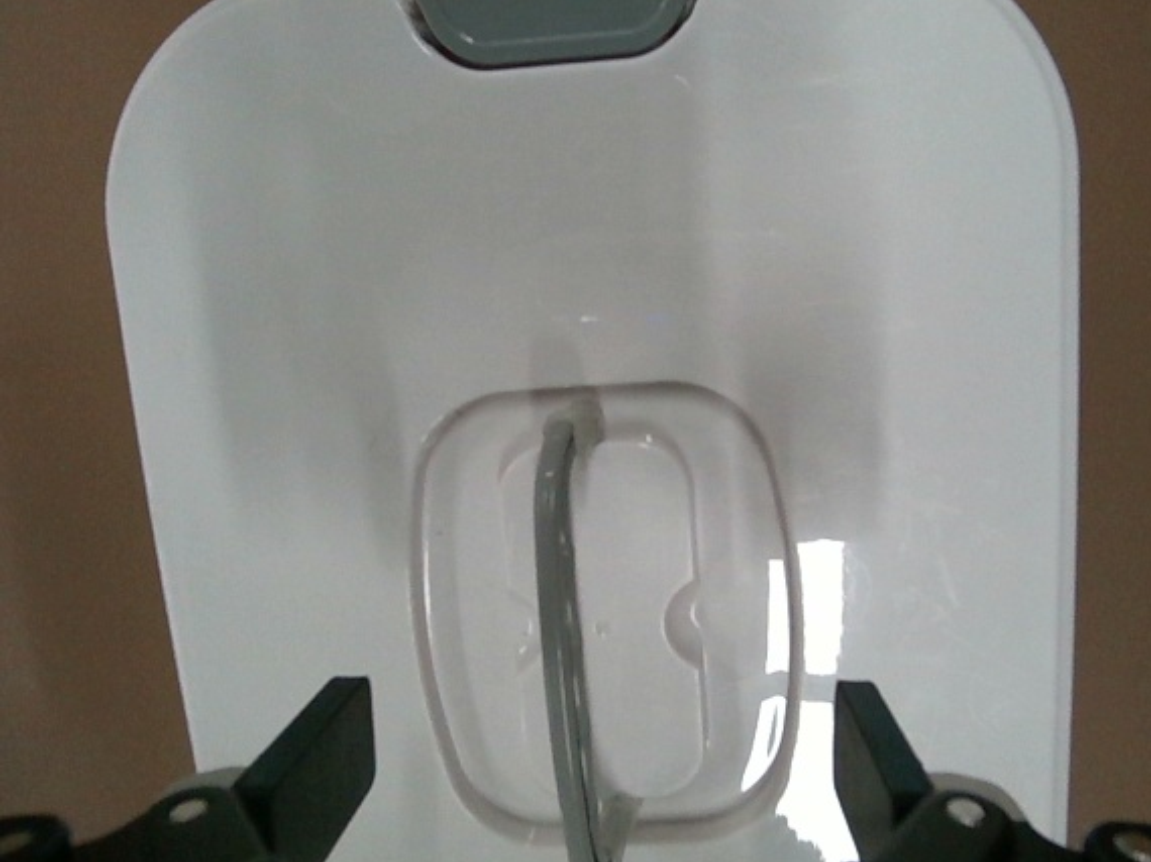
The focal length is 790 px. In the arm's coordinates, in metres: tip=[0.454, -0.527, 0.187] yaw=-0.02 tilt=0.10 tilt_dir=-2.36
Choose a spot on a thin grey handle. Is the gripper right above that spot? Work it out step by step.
Thin grey handle: at (562, 622)
Spot straight below the gripper: (622, 644)
Offset right in the image ≈ -0.013 m
Offset up in the image ≈ 0.011 m
Image right, in the arm's axes = (cos(yaw), sin(yaw)) = (cos(-0.02), sin(-0.02)) = (1.000, -0.020)
Image up, in the arm's axes = (-sin(yaw), cos(yaw)) = (0.020, 1.000)
Move = offset right * image right + offset up * image up = -0.013 * (1.000, -0.020) + 0.011 * (0.020, 1.000) = (-0.013, 0.011) m
Target = tip + move = (0.454, -0.527) + (-0.013, 0.011) = (0.441, -0.516) m
Distance to move = sqrt((-0.013)^2 + 0.011^2) = 0.017 m
Lined up (within 0.02 m)? 0.017 < 0.02, so yes
